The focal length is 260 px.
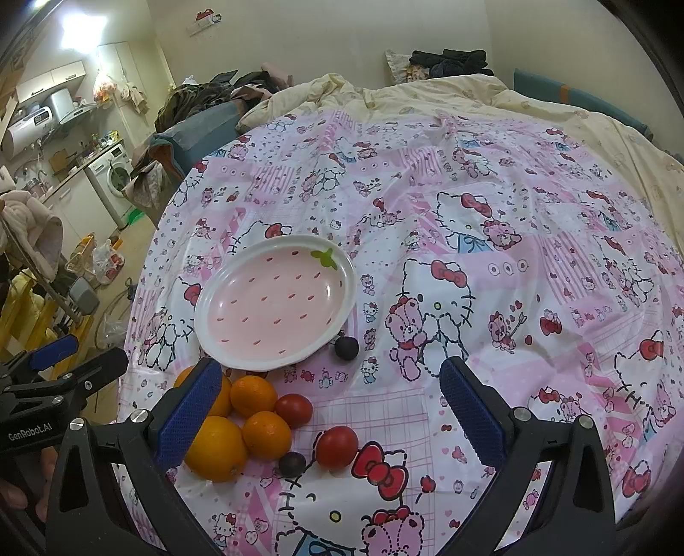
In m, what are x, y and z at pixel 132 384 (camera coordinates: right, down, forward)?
(-0.243, 0.121, 0.237)

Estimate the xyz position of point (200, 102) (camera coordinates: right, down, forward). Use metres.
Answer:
(-0.464, -0.641, 0.680)

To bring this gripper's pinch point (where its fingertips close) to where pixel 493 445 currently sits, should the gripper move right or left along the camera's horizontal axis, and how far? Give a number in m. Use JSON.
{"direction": "right", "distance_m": 0.048}

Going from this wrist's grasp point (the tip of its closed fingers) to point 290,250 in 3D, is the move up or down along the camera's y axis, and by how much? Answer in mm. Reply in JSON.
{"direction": "up", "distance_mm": 83}

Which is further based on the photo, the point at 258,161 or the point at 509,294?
the point at 258,161

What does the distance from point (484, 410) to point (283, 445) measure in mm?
167

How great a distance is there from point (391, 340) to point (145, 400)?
27.9 cm

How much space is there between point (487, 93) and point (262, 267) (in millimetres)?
1246

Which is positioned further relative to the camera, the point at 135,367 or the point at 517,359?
the point at 135,367

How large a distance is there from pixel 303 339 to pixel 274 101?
35.18 inches

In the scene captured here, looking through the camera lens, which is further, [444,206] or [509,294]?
[444,206]

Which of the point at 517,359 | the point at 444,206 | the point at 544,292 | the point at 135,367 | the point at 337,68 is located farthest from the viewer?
the point at 337,68

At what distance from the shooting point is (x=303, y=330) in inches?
10.91

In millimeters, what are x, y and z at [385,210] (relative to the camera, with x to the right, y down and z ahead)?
(81, -112, 382)

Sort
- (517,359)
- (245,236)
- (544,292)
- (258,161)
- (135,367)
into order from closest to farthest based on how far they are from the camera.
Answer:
(517,359), (544,292), (135,367), (245,236), (258,161)

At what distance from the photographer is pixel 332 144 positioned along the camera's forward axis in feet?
1.691

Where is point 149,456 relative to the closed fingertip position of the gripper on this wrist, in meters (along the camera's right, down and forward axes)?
(-0.049, 0.009, -0.083)

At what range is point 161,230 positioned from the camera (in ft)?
1.399

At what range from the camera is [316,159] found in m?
0.497

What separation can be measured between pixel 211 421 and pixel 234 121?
855mm

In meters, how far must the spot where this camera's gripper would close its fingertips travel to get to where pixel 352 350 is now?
0.115

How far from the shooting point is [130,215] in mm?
2035

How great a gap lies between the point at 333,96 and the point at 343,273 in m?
0.849

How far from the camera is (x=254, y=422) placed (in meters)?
0.185

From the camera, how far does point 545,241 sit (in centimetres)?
25.6

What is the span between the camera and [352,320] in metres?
0.270

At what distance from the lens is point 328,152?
19.22 inches
